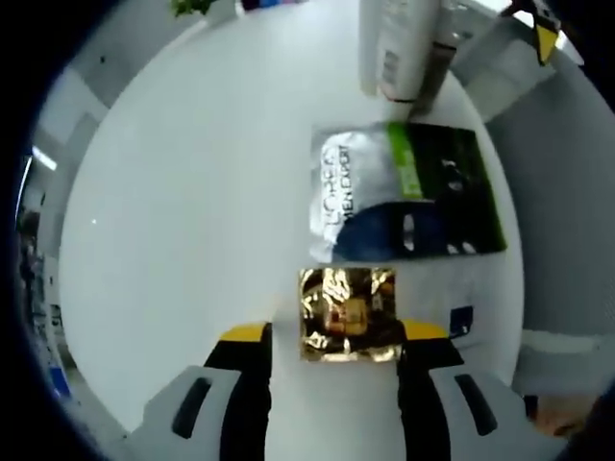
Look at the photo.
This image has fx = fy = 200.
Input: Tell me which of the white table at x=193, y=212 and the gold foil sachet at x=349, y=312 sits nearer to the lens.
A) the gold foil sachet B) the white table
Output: A) the gold foil sachet
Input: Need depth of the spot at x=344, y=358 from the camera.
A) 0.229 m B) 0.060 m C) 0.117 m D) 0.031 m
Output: C) 0.117 m
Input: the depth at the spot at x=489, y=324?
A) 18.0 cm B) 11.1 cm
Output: B) 11.1 cm
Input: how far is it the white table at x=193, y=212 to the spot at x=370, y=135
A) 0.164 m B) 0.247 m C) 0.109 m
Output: A) 0.164 m
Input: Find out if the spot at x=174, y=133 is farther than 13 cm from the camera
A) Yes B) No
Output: A) Yes
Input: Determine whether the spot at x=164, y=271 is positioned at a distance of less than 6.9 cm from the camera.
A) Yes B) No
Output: B) No
